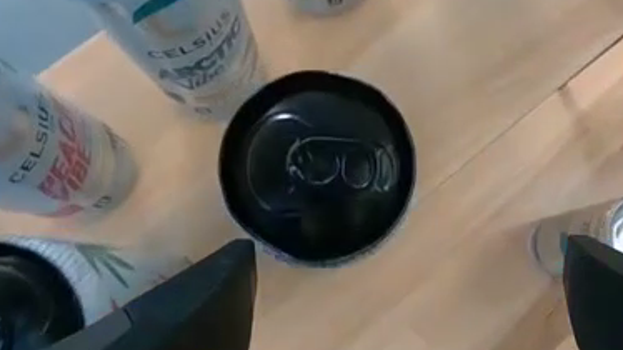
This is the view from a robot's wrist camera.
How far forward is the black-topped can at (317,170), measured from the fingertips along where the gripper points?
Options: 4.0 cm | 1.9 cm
4.0 cm
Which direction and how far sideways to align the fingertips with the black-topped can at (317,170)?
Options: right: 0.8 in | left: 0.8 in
left: 0.8 in
